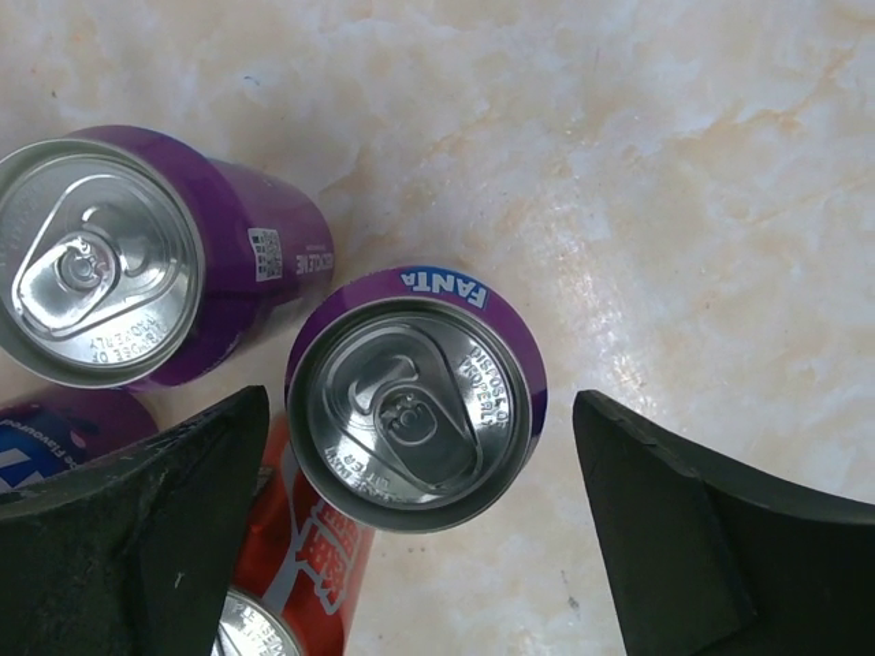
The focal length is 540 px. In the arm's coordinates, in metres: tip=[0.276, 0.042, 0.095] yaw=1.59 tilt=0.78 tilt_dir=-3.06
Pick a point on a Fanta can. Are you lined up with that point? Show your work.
Fanta can: at (413, 399)
Where the gripper would land if lowered vertically: (424, 405)
Error right in the image ≈ 0.000 m
Error up in the image ≈ 0.008 m
Image right, in the arm's axes = (cos(yaw), sin(yaw)) = (cos(1.59), sin(1.59)) = (-0.019, 1.000)
Image up, in the arm's axes = (-sin(yaw), cos(yaw)) = (-1.000, -0.019)
Move = error right · image right + error up · image up = 0.000 · (-0.019, 1.000) + 0.008 · (-1.000, -0.019) = (-0.008, 0.000) m
Goal = tip + move = (0.276, 0.042) + (-0.008, 0.000) = (0.268, 0.042) m
Length of the move = √((-0.008)² + 0.000²) = 0.008 m
Lined up (within 0.02 m)? 0.008 < 0.02, so yes
